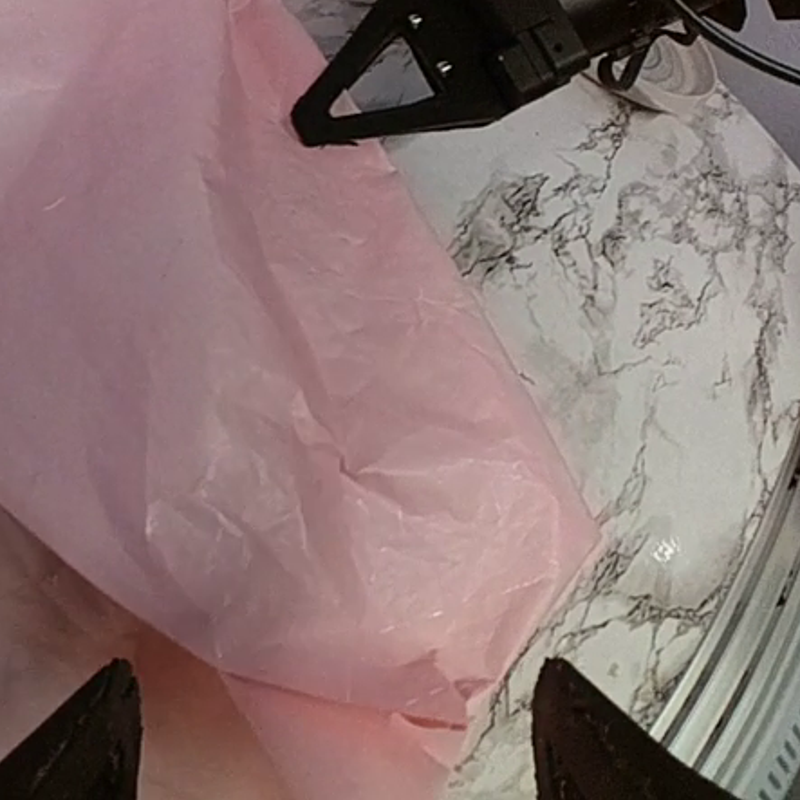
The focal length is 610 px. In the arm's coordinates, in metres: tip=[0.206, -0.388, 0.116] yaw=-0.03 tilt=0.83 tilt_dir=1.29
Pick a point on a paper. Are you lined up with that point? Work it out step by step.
Paper: pixel (186, 333)
Going straight down, the gripper lands at: (266, 658)
Gap right in the picture ≈ -0.028 m
Gap up in the picture ≈ 0.092 m
Picture right, in the arm's axes = (cos(yaw), sin(yaw)) = (cos(-0.03), sin(-0.03)) = (1.000, -0.030)
Picture up, in the arm's axes = (-sin(yaw), cos(yaw)) = (0.030, 1.000)
Move = gap right * picture right + gap up * picture up = -0.028 * (1.000, -0.030) + 0.092 * (0.030, 1.000) = (-0.025, 0.093) m
New position = tip + move = (0.206, -0.388) + (-0.025, 0.093) = (0.181, -0.295) m
Length of the move = sqrt((-0.025)^2 + 0.093^2) = 0.096 m
Lined up (within 0.02 m)? 0.096 >= 0.02, so no
